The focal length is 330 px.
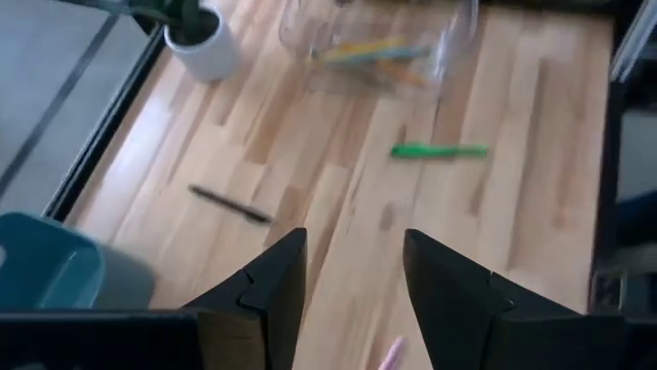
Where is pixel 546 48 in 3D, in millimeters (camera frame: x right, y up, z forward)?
(337, 216, 513)

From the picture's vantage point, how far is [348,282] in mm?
429

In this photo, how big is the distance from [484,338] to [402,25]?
591mm

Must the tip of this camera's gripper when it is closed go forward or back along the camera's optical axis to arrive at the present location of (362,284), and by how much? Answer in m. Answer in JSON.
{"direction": "forward", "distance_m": 0.317}

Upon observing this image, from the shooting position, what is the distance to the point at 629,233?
16.06 inches

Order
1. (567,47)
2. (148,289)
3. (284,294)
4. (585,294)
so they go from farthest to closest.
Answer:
1. (567,47)
2. (148,289)
3. (585,294)
4. (284,294)

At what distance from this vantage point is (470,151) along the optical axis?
1.538 feet

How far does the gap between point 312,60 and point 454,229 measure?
0.352m

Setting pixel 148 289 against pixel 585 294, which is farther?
pixel 148 289

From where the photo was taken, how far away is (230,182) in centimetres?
49.8

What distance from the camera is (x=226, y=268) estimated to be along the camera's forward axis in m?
0.454

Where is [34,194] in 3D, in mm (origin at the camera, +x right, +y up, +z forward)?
(-1418, -35, 1573)

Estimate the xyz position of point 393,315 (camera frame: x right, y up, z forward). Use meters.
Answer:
(0.078, -0.157, 0.409)

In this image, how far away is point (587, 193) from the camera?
43.1 cm

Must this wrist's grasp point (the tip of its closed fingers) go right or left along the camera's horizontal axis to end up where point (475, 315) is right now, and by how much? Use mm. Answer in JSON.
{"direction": "right", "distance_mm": 18}

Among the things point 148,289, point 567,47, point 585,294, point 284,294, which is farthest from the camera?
point 567,47

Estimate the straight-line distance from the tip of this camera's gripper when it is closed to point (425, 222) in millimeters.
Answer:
355

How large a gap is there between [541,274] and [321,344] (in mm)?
283

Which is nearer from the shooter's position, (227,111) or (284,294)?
(284,294)

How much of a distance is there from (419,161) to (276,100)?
0.247m

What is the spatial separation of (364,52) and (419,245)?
0.516 metres

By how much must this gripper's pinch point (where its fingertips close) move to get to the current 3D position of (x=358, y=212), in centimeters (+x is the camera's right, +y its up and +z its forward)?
(2.8, -1.5, 35.0)

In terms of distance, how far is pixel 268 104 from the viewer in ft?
1.764

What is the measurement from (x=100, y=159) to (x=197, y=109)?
178mm

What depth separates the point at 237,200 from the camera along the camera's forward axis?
0.486 meters

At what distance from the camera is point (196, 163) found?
0.515 metres

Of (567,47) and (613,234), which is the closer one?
(613,234)
